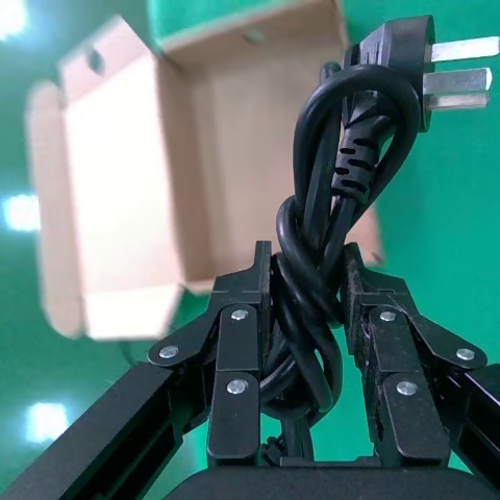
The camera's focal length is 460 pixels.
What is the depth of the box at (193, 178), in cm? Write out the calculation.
True size ≈ 25.7 cm
Opposite edges: (181, 33), (203, 290)
Size in the image = sqrt((203 - 181)^2 + (290 - 33)^2) = 258 px
Depth = focal length * true size / size in the image = 460 * 25.7 / 258 = 45.8 cm
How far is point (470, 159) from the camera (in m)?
0.406
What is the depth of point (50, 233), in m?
0.535
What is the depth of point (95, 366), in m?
0.520
